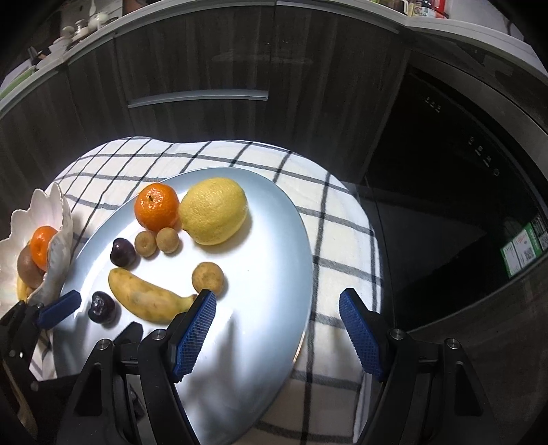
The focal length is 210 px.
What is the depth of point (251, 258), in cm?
18.5
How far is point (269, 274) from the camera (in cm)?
17.5
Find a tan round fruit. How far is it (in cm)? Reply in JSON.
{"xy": [168, 240], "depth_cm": 17.0}
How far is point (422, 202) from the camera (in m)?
0.389
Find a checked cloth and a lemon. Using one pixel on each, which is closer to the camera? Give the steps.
Checked cloth: pixel (318, 405), depth ≈ 12.3 cm
Lemon: pixel (214, 207), depth ≈ 15.5 cm
Comparison: 12.3 < 15.5
Answer: checked cloth
